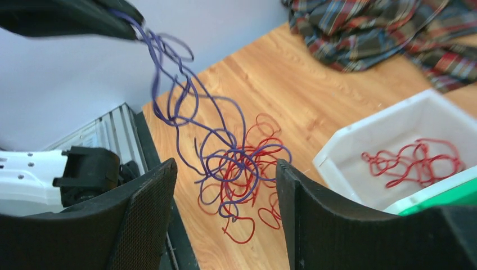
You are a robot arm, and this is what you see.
How far are the spot at pixel (159, 21) and the spot at pixel (181, 139) from each other in centimetres? Return JSON.

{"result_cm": 28.1}

Quick check: how far is the spot at pixel (131, 113) from the spot at pixel (232, 128) in centimetres? Return JSON.

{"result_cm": 31.8}

Find the depth of the spot at pixel (131, 113). Use centimetres. Return JSON.

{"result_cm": 64.8}

Estimate, in the real 3D scene, the distance from the spot at pixel (311, 150) to the spot at pixel (116, 179). Use centimetres. Return JSON.

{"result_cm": 31.4}

Answer this for the image: the spot at pixel (311, 150) closer to the camera than the spot at pixel (181, 139)? Return JSON.

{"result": true}

